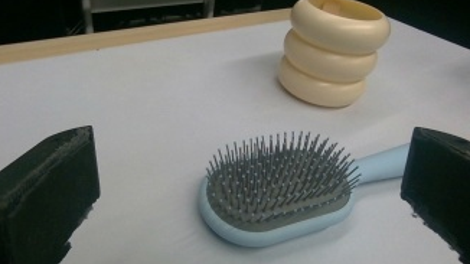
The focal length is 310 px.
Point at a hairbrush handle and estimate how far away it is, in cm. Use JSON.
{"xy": [382, 165], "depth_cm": 26.0}
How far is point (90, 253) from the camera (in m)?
0.190
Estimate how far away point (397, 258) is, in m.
0.215
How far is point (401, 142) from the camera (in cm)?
32.3
